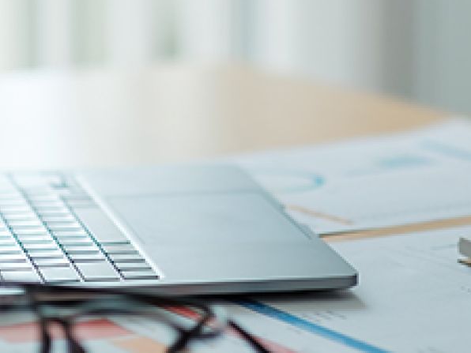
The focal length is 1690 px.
Which is nearer to us in this shot, the keyboard key near [99, 225] or the paper document near [391, 176]? Answer: the keyboard key
From this vantage point, how far off is the point at [178, 93]? Answer: 1593 mm
Guess how far the point at [202, 209] is from the lens. Answer: 1020 mm
